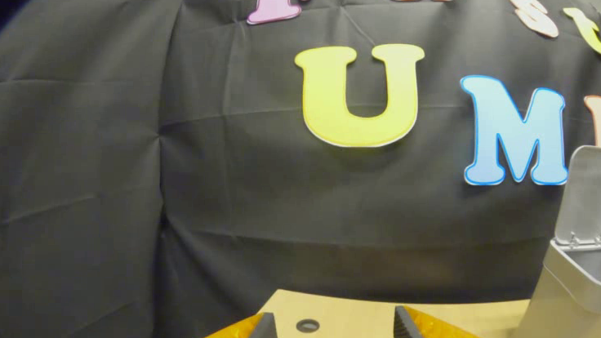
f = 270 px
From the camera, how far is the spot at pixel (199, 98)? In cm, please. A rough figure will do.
83
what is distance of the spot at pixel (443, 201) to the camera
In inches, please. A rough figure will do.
24
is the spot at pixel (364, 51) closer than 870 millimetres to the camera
Yes
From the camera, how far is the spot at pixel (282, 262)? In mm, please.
752
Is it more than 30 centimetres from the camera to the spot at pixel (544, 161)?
Yes
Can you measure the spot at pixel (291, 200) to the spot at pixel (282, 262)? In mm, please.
225
